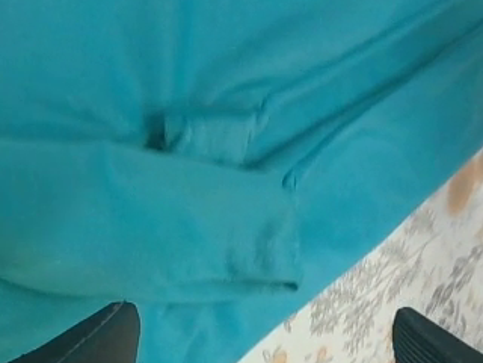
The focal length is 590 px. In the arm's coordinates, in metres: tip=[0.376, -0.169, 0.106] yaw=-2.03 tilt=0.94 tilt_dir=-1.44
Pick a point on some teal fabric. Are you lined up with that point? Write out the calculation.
Teal fabric: pixel (172, 96)
Spot straight below the gripper: (112, 248)
Error right in the picture ≈ 0.046 m
Error up in the picture ≈ 0.040 m
Picture right, in the arm's axes = (cos(yaw), sin(yaw)) = (cos(-2.03), sin(-2.03)) = (-0.443, -0.896)
Picture up, in the arm's axes = (-sin(yaw), cos(yaw)) = (0.896, -0.443)
Move = error right * picture right + error up * picture up = 0.046 * (-0.443, -0.896) + 0.040 * (0.896, -0.443) = (0.015, -0.059) m
Target = tip + move = (0.376, -0.169) + (0.015, -0.059) = (0.391, -0.228) m
Length of the move = sqrt(0.015^2 + (-0.059)^2) = 0.061 m
Lined up (within 0.02 m)? 0.061 >= 0.02, so no
